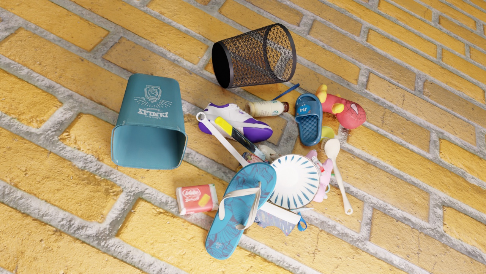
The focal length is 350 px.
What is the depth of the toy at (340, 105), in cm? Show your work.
Edges: (315, 93), (363, 122)
Actual size parallel to the image plane ~ 21.6 cm
Size in pixels = sqrt((363 - 315)**2 + (122 - 93)**2) = 56 px
Distance = focal length * actual size / size in pixels = 350 * 21.6 / 56 = 135.0 cm
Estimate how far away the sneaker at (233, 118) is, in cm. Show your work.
Edges: (199, 123), (269, 137)
Actual size parallel to the image plane ~ 24.0 cm
Size in pixels = sqrt((269 - 199)**2 + (137 - 123)**2) = 71 px
Distance = focal length * actual size / size in pixels = 350 * 24.0 / 71 = 118.3 cm
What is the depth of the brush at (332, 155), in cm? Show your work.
Edges: (330, 138), (345, 213)
Actual size parallel to the image plane ~ 25.6 cm
Size in pixels = sqrt((345 - 330)**2 + (213 - 138)**2) = 76 px
Distance = focal length * actual size / size in pixels = 350 * 25.6 / 76 = 117.9 cm
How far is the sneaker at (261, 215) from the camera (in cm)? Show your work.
Edges: (219, 204), (301, 216)
Actual size parallel to the image plane ~ 24.2 cm
Size in pixels = sqrt((301 - 219)**2 + (216 - 204)**2) = 83 px
Distance = focal length * actual size / size in pixels = 350 * 24.2 / 83 = 102.0 cm
